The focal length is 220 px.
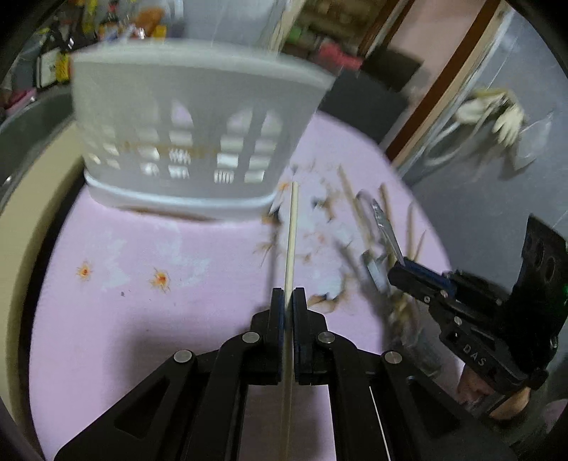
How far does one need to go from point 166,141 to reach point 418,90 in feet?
4.337

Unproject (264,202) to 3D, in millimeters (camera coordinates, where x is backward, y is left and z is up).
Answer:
(-184, 17, 32)

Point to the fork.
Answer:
(387, 231)

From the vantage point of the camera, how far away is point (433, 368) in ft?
0.434

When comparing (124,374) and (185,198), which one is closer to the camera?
(124,374)

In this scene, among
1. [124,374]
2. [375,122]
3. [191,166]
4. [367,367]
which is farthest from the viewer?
[375,122]

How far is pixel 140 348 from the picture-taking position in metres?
0.099

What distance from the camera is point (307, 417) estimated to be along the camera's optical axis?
0.108m

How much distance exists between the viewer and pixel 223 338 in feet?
0.408

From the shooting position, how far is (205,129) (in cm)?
10.9

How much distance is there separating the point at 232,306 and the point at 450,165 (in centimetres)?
102.3

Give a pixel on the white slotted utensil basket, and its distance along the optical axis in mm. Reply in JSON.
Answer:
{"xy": [192, 117], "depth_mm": 101}

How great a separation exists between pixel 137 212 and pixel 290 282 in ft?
0.445

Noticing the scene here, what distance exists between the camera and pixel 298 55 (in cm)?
133.2

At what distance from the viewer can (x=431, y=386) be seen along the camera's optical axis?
0.045 m

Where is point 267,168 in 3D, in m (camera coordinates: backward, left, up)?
(-0.154, 0.012, 0.052)

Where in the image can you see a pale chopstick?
(290,245)

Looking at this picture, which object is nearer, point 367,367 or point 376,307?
point 367,367

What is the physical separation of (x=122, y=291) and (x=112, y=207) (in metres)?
0.079

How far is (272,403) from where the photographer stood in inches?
4.27
